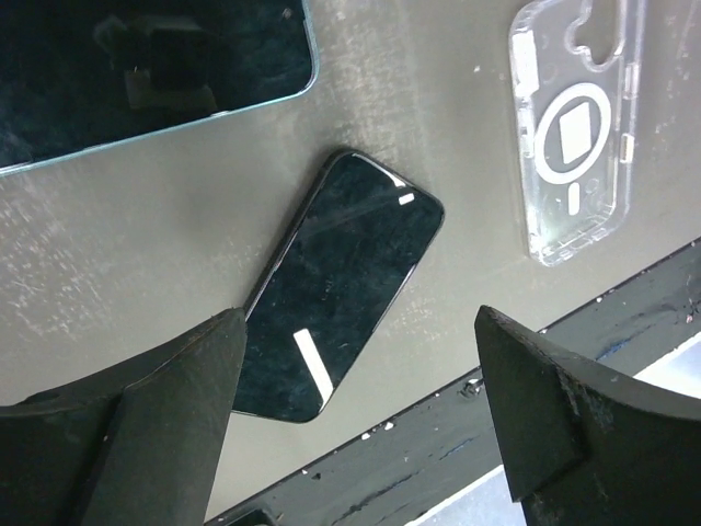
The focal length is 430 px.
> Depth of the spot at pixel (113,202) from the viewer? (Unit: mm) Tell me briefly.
I'd estimate 164 millimetres.
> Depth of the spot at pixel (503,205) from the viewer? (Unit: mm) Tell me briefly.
I'd estimate 245 millimetres.
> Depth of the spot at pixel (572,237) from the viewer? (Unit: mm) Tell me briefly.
I'd estimate 282 millimetres.
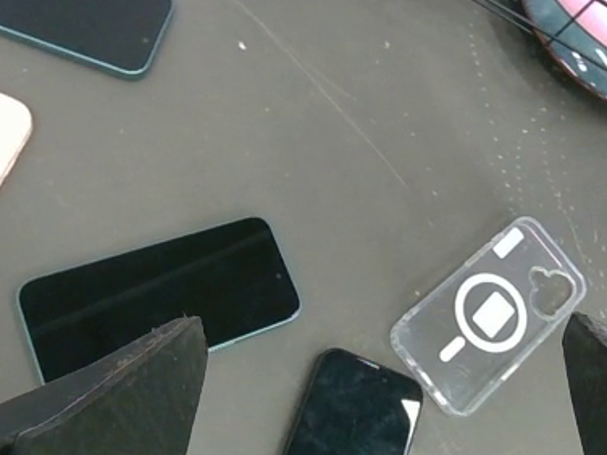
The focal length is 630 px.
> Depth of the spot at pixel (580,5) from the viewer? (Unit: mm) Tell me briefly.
I'd estimate 490 millimetres.
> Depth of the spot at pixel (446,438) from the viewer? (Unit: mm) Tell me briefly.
I'd estimate 388 millimetres.
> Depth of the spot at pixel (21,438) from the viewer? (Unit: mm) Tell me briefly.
I'd estimate 82 millimetres.
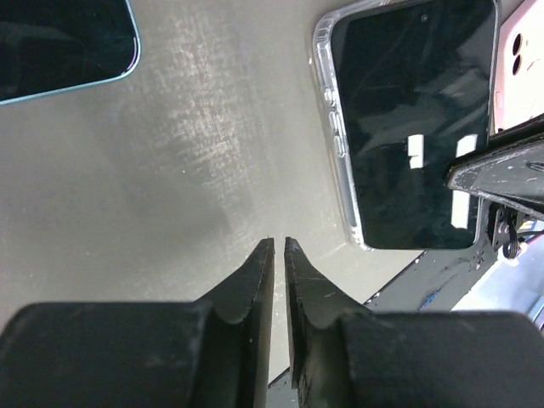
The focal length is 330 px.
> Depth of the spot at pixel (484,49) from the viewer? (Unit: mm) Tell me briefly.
I'd estimate 140 millimetres.
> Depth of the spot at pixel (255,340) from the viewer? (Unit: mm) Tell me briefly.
I'd estimate 72 millimetres.
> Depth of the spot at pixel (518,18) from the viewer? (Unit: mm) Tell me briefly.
I'd estimate 253 millimetres.
